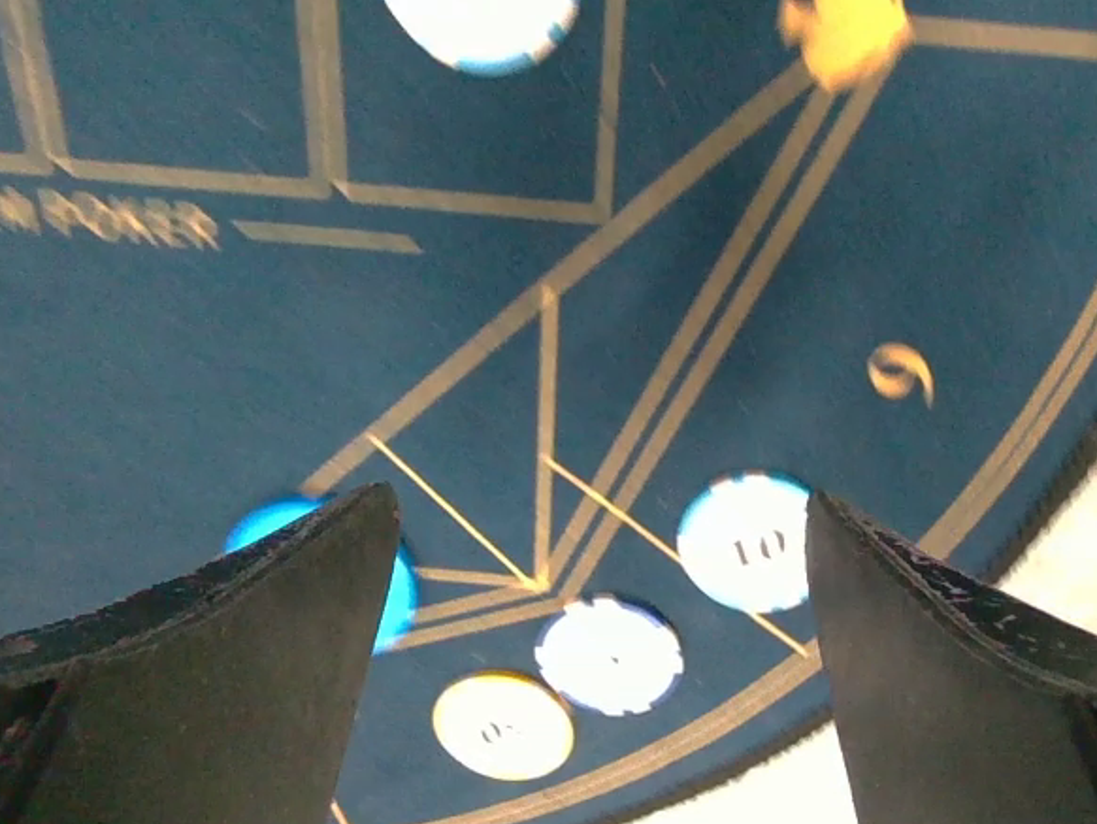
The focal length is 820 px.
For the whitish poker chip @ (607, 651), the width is 0.041 meters.
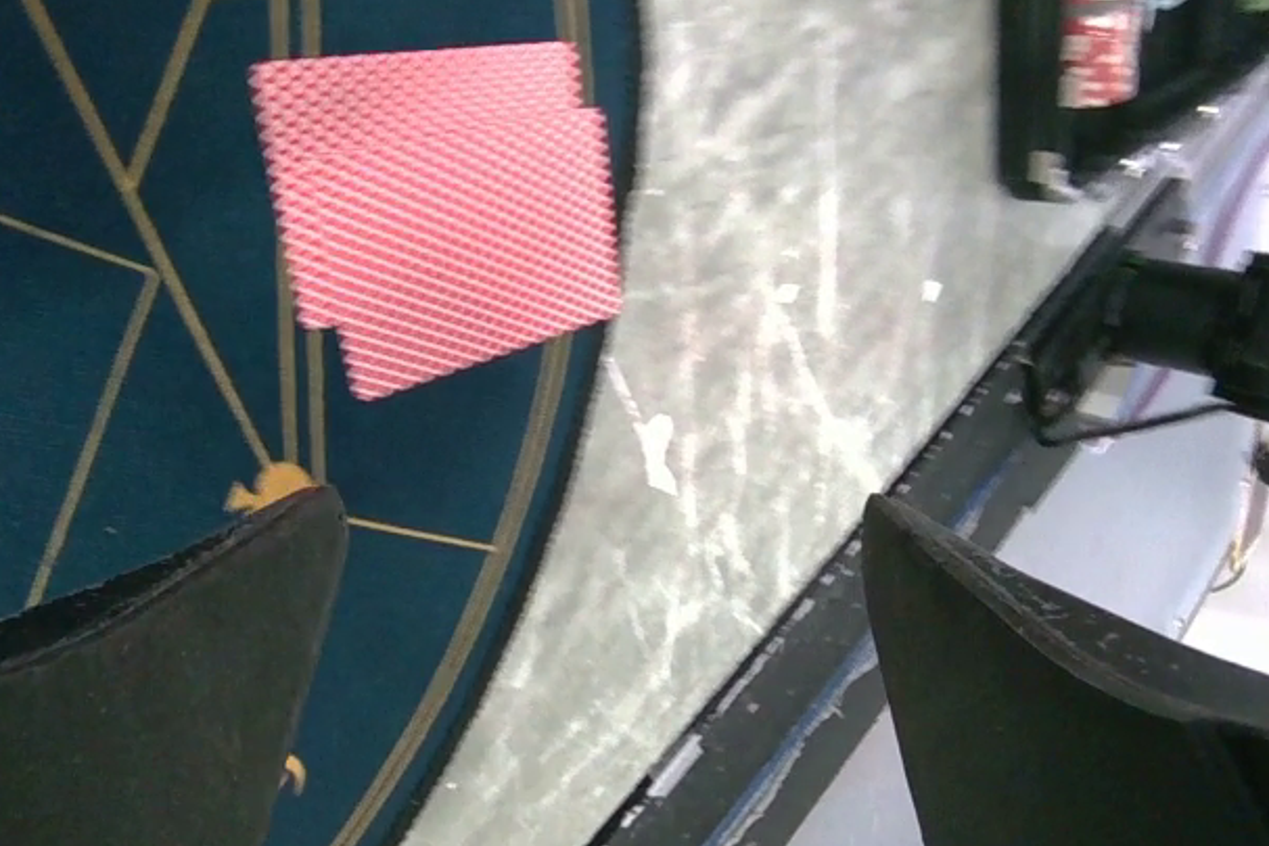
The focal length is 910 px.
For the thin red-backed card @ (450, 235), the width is 0.066 meters.
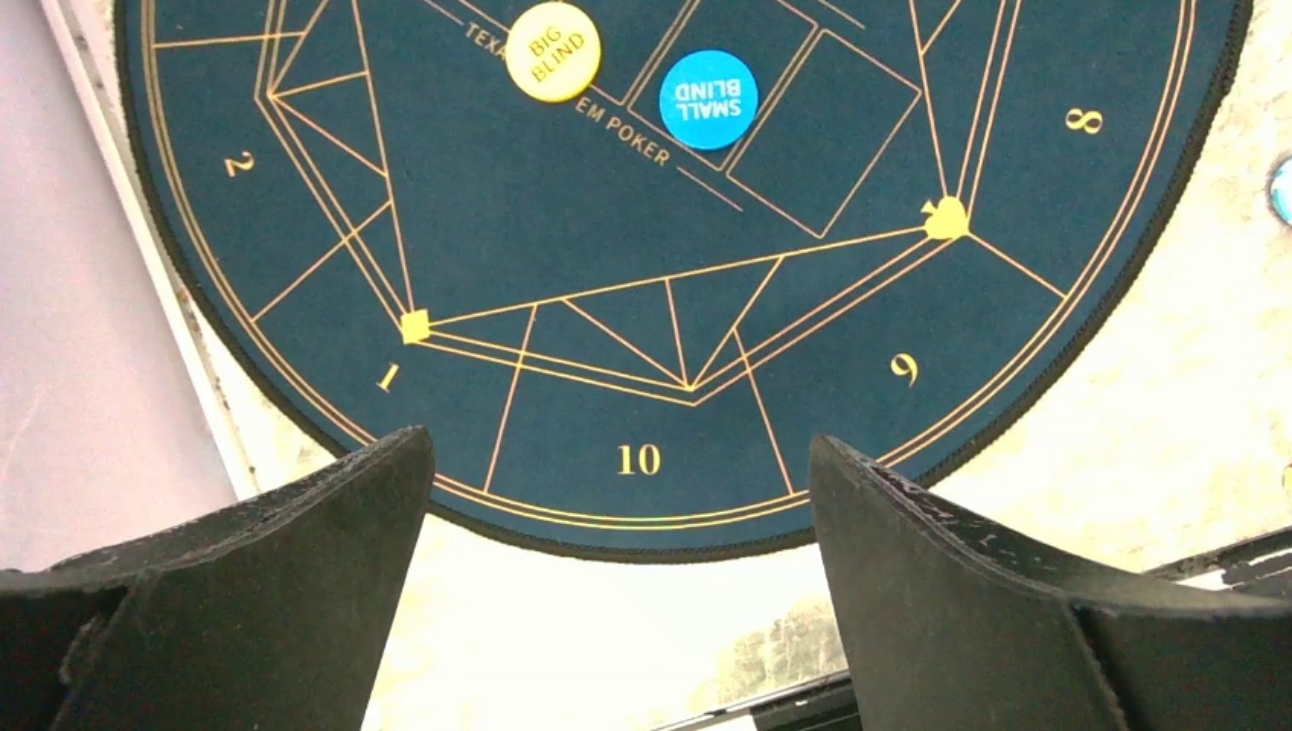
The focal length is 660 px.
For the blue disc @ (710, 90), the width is 0.051 meters.
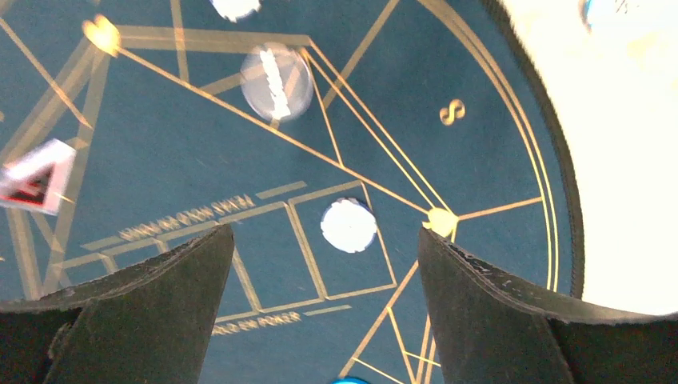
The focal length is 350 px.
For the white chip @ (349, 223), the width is 0.042 meters.
